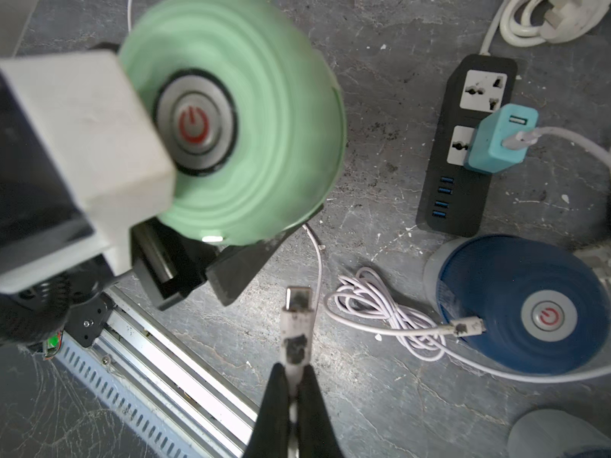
Operator: depth from camera for the black power strip at (457, 206)
No need to be exact. Tell me briefly.
Robot: The camera is 25 cm from the black power strip at (457, 206).
Operator: The teal adapter at (499, 138) and the black power strip at (457, 206): distance? No need to be exact. Tell me briefly.
Robot: About 6 cm, straight-line.
Operator: Let me know how far beyond the green grinder at (262, 130) the teal adapter at (499, 138) sits along the viewing direction. No need to be exact. Tell me briefly.
Robot: The gap is 13 cm.
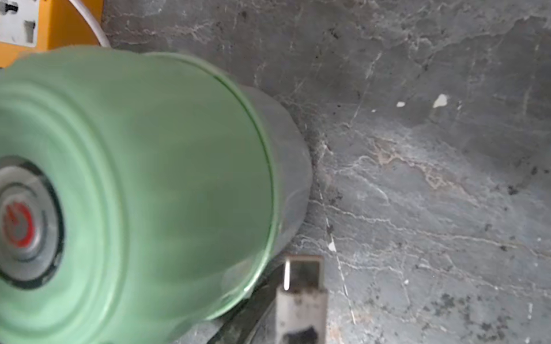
Operator: depth from camera for the spot at pixel (141, 259)
No need to be exact. Tell me briefly.
Robot: The camera is 9 cm from the spot at pixel (141, 259).
Operator: The grey stone-patterned desk at (461, 61) and the mint-green dome-shaped cordless meat grinder at (106, 205): distance? No need to be exact. Tell me briefly.
Robot: About 14 cm, straight-line.
Operator: Let me know how far beyond the mint-green dome-shaped cordless meat grinder at (106, 205) the spot at pixel (221, 45) sits along the viewing direction. No need to be exact. Tell me briefly.
Robot: The gap is 10 cm.
